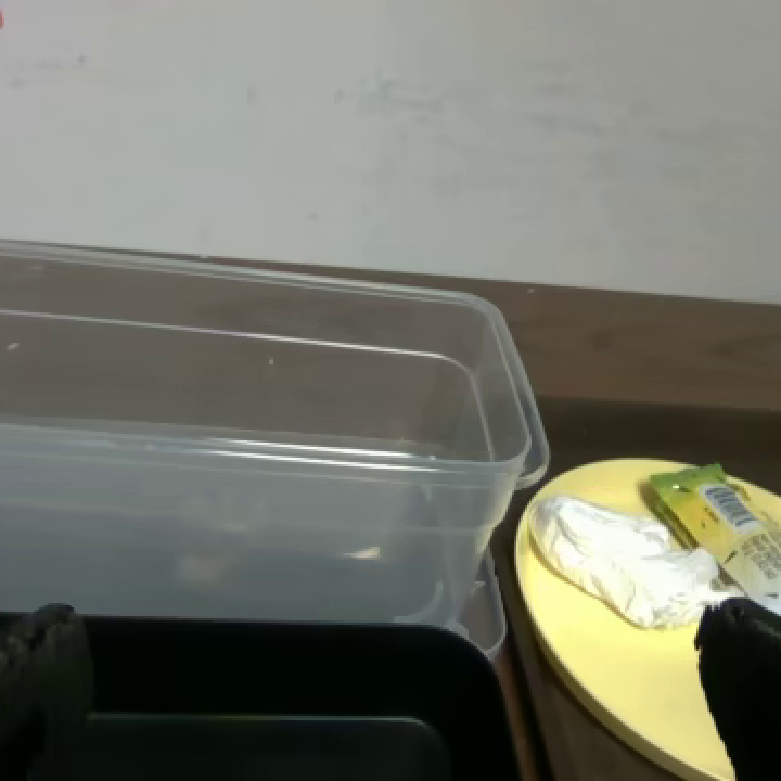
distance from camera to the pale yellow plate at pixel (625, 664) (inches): 11.3
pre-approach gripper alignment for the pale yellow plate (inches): right: 3.8, then down: 6.1
